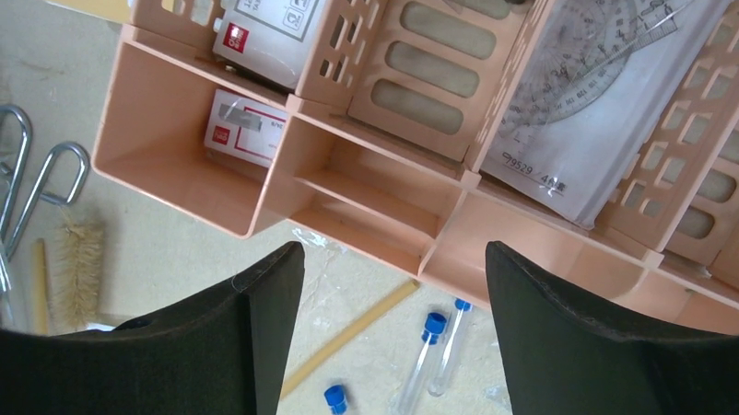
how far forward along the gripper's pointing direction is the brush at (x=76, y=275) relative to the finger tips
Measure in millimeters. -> around 57 millimeters
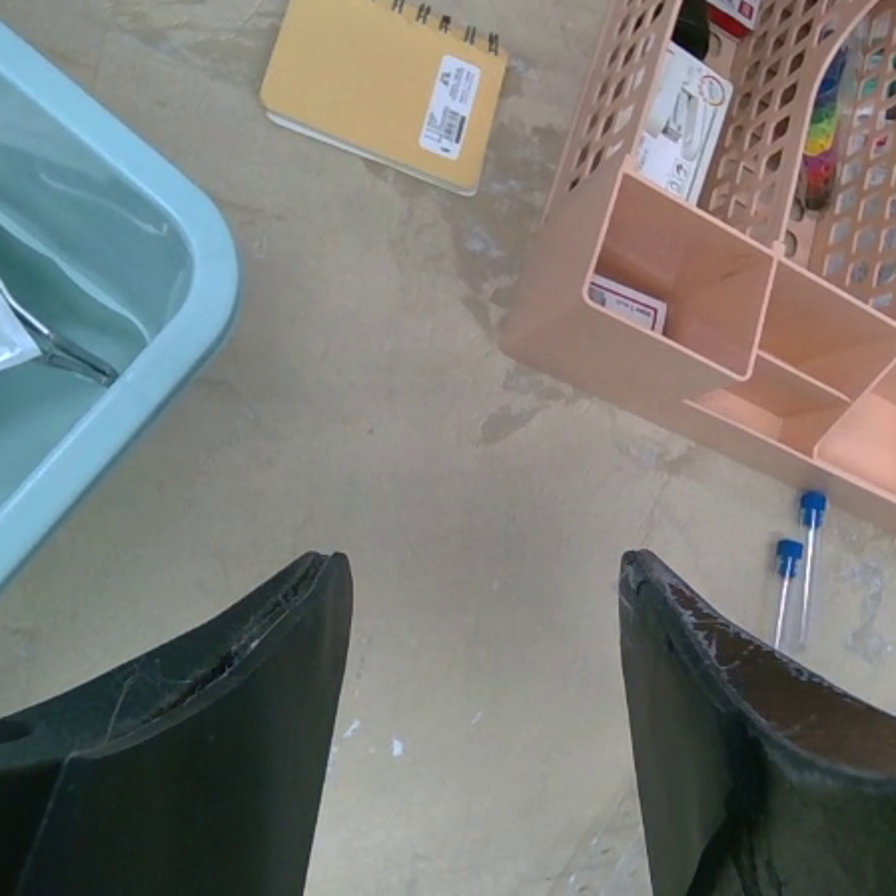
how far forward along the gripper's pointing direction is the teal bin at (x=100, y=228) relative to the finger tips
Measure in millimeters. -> around 137 millimeters
